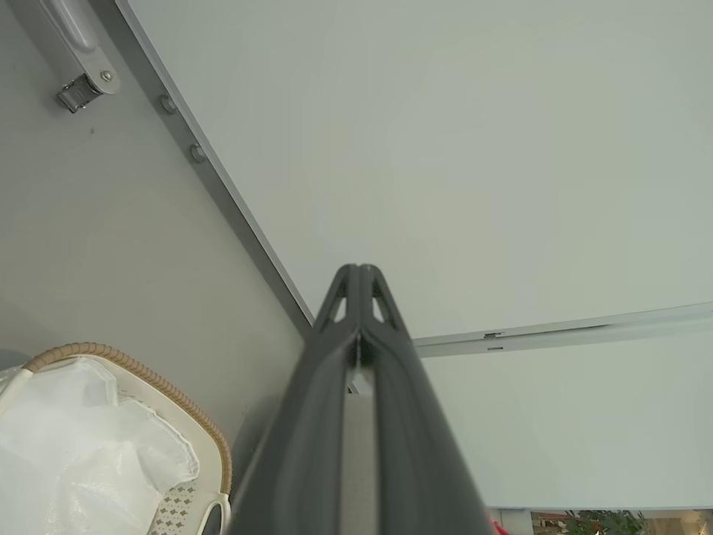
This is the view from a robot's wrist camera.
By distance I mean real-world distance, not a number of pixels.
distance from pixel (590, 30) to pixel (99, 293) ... 72.8 cm.
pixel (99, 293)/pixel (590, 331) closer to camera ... Pixel (99, 293).
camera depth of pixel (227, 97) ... 57.5 cm.
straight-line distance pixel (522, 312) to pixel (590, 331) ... 14.1 cm.
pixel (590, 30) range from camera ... 43.3 cm.
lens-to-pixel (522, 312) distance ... 74.7 cm.
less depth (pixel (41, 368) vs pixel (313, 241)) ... Pixel (41, 368).
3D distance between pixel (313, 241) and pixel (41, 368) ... 49.5 cm.
